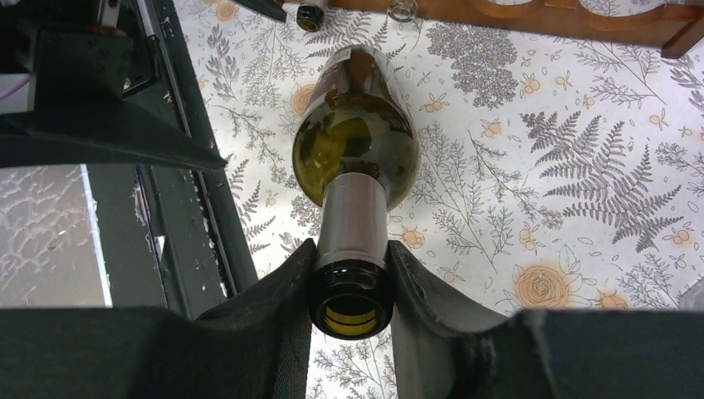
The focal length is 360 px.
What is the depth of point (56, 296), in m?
0.380
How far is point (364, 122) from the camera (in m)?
0.178
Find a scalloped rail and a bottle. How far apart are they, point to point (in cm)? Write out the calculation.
Scalloped rail: pixel (666, 28), depth ≈ 31.7 cm
Bottle: pixel (355, 143), depth ≈ 17.4 cm
Gap across the image ≈ 30.5 cm
Depth gap = 31.7 − 17.4 = 14.3 cm
Total distance = √(gap across the image² + depth gap²) = √(30.5² + 14.3²) = 33.7 cm
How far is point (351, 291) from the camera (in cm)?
11.5
